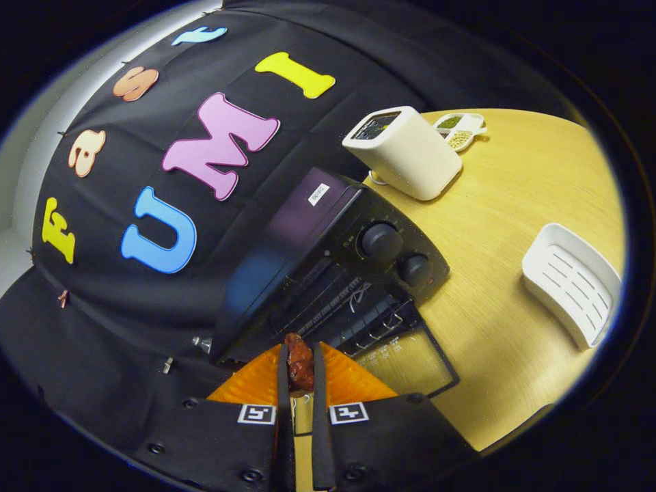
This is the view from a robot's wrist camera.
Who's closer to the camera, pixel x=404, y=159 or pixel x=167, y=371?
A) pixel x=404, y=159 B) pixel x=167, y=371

A

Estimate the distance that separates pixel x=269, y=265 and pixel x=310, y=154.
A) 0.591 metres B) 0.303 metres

A

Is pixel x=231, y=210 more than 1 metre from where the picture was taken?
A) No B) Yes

A

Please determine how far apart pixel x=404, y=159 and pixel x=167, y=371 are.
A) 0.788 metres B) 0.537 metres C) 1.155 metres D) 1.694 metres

C

